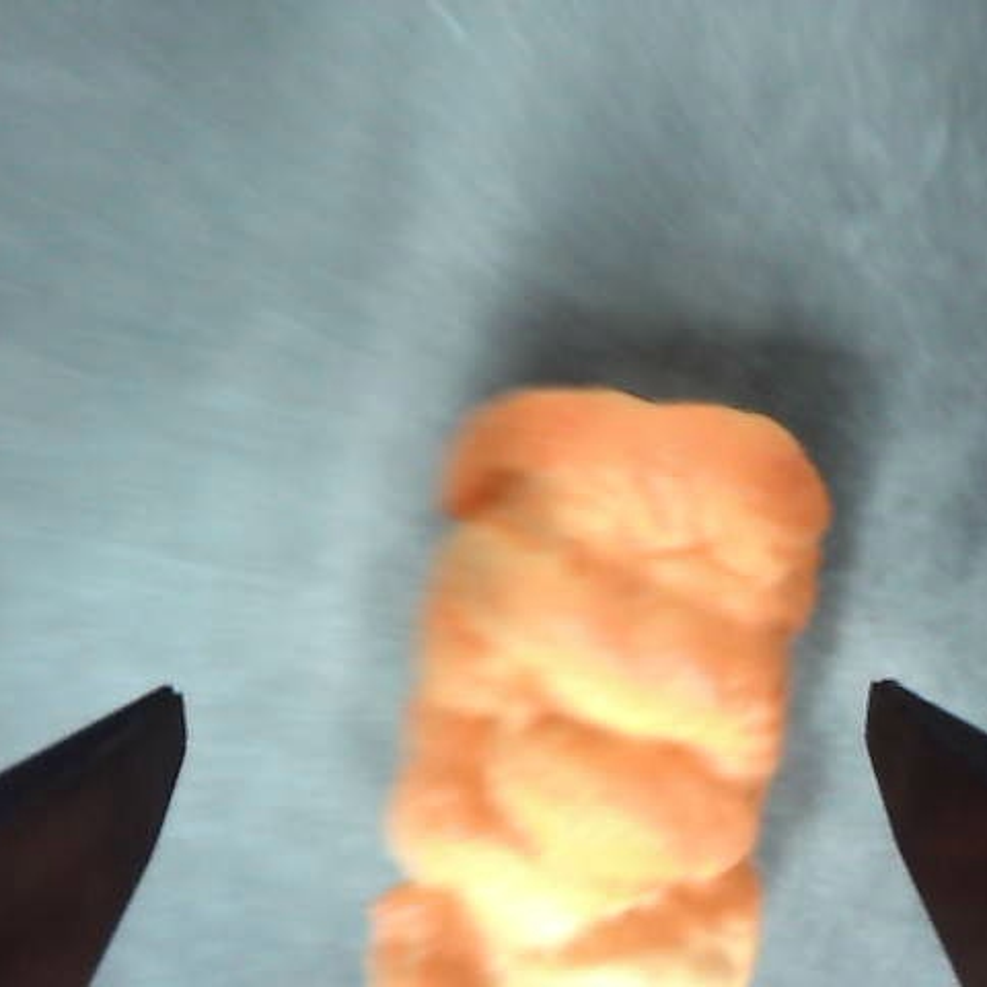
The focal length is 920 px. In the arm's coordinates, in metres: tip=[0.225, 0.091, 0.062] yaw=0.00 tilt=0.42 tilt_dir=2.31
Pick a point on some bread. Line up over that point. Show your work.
Bread: pixel (601, 689)
Spot straight below the gripper: (538, 706)
Error right in the image ≈ 0.009 m
Error up in the image ≈ 0.004 m
Image right, in the arm's axes = (cos(yaw), sin(yaw)) = (cos(0.00), sin(0.00)) = (1.000, 0.000)
Image up, in the arm's axes = (-sin(yaw), cos(yaw)) = (0.000, 1.000)
Move = error right * image right + error up * image up = 0.009 * (1.000, 0.000) + 0.004 * (0.000, 1.000) = (0.009, 0.004) m
Target = tip + move = (0.225, 0.091) + (0.009, 0.004) = (0.234, 0.095) m
Length of the move = sqrt(0.009^2 + 0.004^2) = 0.010 m
Lined up before moving (within 0.02 m)? 0.010 < 0.02, so yes
